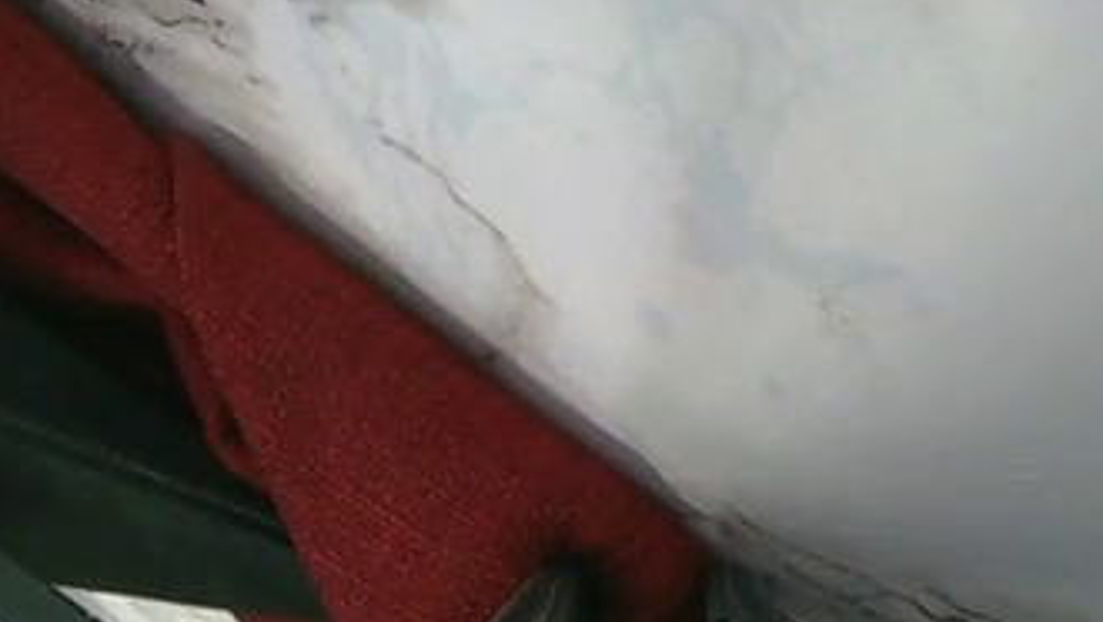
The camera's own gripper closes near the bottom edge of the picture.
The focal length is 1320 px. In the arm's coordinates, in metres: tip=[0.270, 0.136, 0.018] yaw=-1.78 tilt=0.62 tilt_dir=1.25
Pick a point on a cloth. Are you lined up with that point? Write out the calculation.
Cloth: pixel (426, 486)
Spot straight below the gripper: (644, 598)
Offset right in the picture ≈ -0.023 m
Offset up in the picture ≈ 0.012 m
Picture right, in the arm's axes = (cos(yaw), sin(yaw)) = (cos(-1.78), sin(-1.78)) = (-0.208, -0.978)
Picture up, in the arm's axes = (-sin(yaw), cos(yaw)) = (0.978, -0.208)
Move = offset right × picture right + offset up × picture up = -0.023 × (-0.208, -0.978) + 0.012 × (0.978, -0.208) = (0.017, 0.020) m
Target = tip + move = (0.270, 0.136) + (0.017, 0.020) = (0.287, 0.156) m
Length of the move = √(0.017² + 0.020²) = 0.026 m
Lined up (within 0.02 m)? 0.026 ≥ 0.02, so no
